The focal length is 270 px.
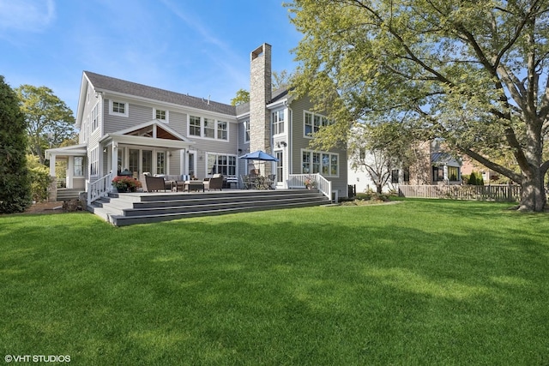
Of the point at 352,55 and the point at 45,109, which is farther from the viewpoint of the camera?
the point at 45,109

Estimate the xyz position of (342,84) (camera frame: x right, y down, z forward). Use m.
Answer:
(2.95, -4.27, 11.81)

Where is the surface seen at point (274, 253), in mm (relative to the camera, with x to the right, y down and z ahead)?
(8, 1251, 4848)

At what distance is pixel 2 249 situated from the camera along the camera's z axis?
511 cm

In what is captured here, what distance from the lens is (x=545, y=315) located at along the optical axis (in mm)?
2771

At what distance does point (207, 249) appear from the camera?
5.07 m

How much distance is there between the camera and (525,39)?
10305 millimetres

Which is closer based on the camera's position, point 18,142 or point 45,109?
point 18,142

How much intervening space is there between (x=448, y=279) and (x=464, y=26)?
975 centimetres

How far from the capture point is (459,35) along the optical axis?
1027 cm

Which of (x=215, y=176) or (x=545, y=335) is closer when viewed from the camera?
(x=545, y=335)

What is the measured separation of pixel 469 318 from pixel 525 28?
1213 centimetres

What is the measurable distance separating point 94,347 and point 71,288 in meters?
1.58

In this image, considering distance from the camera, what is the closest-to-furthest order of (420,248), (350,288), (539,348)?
(539,348) < (350,288) < (420,248)

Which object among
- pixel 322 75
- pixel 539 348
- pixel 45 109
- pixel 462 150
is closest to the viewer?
pixel 539 348

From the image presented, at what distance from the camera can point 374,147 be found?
42.4 feet

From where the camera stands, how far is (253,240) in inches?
225

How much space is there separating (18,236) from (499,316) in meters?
8.65

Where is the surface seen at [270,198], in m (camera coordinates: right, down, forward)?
(-0.17, 0.68, 12.01)

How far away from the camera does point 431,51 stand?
12164mm

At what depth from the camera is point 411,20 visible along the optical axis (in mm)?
10547

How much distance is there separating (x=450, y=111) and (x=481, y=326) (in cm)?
878

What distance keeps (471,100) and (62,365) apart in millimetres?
10987
